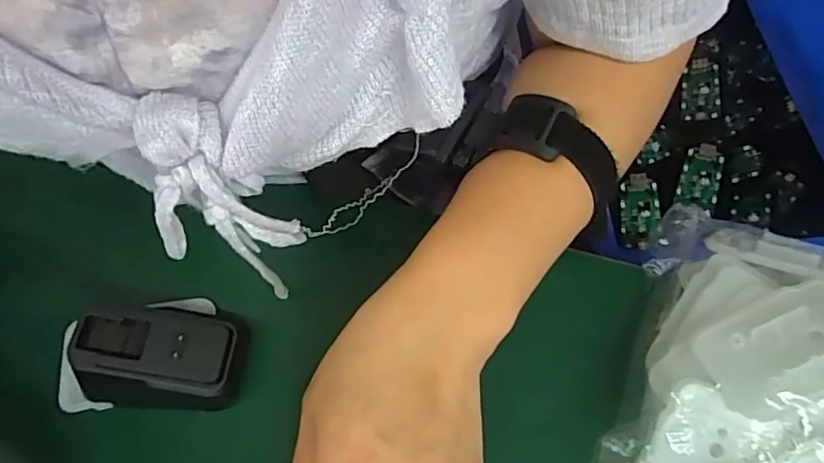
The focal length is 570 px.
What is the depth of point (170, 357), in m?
0.23
